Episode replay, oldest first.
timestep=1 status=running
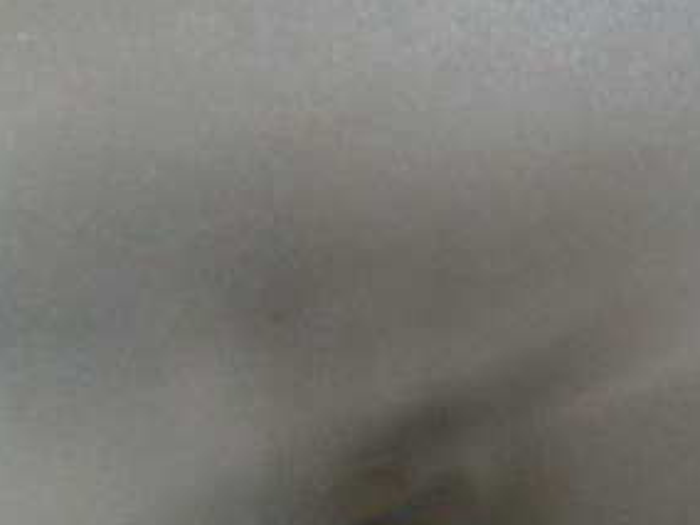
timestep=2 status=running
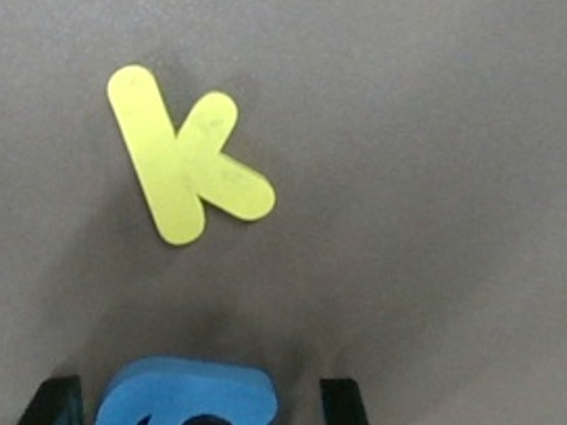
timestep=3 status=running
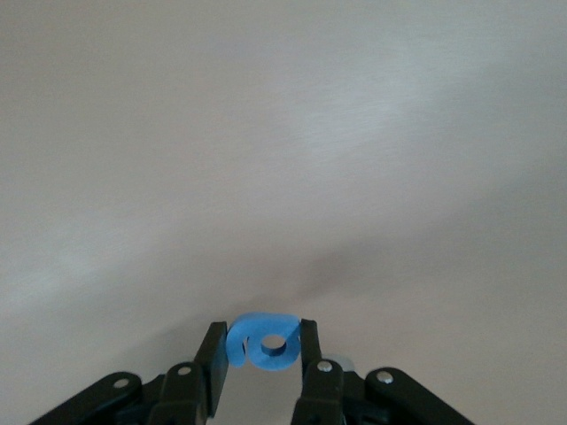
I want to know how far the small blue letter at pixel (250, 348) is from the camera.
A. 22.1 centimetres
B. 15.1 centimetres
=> B.
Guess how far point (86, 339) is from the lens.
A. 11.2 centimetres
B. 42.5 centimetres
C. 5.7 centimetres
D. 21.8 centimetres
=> D.
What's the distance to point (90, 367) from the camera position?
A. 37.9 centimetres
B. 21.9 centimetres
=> B.
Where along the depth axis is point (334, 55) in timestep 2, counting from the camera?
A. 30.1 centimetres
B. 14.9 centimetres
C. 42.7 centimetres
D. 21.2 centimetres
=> B.
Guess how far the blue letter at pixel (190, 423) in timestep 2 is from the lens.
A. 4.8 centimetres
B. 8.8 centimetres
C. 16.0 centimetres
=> C.
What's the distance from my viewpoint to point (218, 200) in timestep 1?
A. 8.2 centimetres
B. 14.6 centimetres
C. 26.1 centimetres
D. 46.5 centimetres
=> B.
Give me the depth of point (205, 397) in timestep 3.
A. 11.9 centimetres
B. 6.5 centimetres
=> A.
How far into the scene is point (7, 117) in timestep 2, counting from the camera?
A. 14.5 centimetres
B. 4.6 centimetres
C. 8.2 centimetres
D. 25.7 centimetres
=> A.
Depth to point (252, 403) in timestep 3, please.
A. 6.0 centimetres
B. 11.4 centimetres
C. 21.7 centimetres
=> C.
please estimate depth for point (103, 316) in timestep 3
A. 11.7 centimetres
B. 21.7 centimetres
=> B.
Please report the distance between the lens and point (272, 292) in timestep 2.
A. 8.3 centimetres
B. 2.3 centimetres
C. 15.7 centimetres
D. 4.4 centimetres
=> C.
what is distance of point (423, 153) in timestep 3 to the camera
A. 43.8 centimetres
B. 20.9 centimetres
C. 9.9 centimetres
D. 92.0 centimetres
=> B.
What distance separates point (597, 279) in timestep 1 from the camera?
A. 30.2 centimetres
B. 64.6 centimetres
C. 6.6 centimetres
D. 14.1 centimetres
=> D.
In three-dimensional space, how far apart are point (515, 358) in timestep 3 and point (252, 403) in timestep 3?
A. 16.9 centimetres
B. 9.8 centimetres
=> A.
